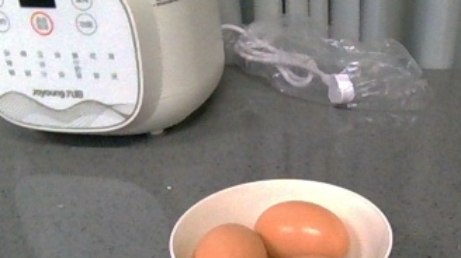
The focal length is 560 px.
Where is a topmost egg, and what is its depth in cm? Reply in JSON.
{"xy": [295, 227], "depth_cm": 32.2}
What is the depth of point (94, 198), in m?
0.429
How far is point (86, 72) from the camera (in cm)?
45.7
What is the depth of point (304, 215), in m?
0.327
